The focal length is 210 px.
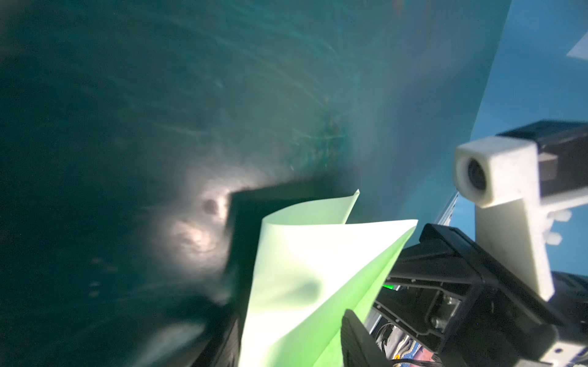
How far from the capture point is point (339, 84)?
3.73 inches

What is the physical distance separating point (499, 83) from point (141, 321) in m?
0.499

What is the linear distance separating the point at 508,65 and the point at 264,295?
0.459 metres

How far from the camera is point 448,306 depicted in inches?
5.70

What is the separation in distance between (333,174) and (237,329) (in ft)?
0.270

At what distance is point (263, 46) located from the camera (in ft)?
0.213

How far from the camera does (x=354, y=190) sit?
136 millimetres

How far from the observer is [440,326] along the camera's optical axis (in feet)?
0.487

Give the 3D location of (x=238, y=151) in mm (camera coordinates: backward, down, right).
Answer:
(-71, -13, -18)

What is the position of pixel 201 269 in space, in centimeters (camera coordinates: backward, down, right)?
(-7.5, 2.6, -3.3)

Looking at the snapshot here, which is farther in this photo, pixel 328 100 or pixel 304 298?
pixel 304 298

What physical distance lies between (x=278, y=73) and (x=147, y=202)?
5.6 cm

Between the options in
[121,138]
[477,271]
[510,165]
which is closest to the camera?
[121,138]

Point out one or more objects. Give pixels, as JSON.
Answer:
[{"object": "paper", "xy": [311, 270]}]

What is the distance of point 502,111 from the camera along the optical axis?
13.47 inches

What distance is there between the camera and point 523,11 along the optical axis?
0.275 metres

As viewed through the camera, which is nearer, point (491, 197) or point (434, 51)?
point (491, 197)

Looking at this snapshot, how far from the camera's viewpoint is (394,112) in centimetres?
14.0
